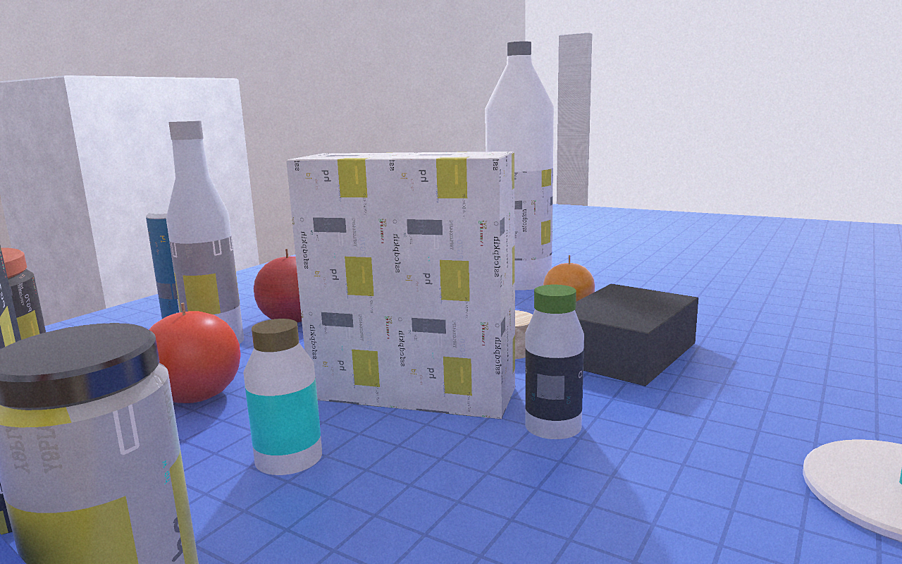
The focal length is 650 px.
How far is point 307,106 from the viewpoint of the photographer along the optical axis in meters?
4.381

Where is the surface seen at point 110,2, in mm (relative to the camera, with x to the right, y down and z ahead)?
(-1822, -1497, 3458)

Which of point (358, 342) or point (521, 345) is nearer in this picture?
point (358, 342)

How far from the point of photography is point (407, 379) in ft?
1.704

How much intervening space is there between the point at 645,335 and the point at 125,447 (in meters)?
0.408

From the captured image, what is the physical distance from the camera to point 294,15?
165.46 inches

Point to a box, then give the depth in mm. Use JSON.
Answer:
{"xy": [408, 278], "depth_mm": 495}

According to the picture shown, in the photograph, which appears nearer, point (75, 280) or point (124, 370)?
point (124, 370)

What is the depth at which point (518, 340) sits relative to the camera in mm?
620

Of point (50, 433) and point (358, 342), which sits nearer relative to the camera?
point (50, 433)

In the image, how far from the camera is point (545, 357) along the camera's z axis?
1.508 feet

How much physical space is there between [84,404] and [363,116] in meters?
4.647

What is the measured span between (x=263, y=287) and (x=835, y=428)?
0.554 meters

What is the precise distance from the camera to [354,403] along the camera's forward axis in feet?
1.770

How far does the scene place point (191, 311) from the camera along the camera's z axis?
555 mm

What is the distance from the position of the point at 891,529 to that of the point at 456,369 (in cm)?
28.9

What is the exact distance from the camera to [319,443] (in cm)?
45.7

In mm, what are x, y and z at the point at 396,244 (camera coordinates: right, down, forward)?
(-42, -29, 491)
